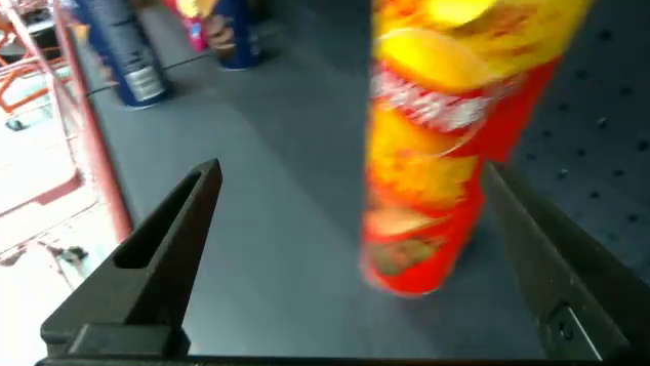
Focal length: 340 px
the spot at [170, 90] z-depth (inches): 16.5
the spot at [71, 144] to the spot at [472, 75] depth separation (inches): 23.2
Distance (the spot at [274, 210], the spot at [170, 90]) (inches): 9.4
sensor-to-spot at [487, 237] distance (inches): 10.6
lens-to-spot at [607, 21] distance (inches): 8.1
camera-nearest of the spot at [444, 69] and the spot at [274, 210]: spot at [444, 69]
spatial distance the spot at [472, 75] to the spot at [71, 144] (inches): 32.6
straight-line distance the spot at [444, 69] to the spot at [487, 237] (inches): 7.7
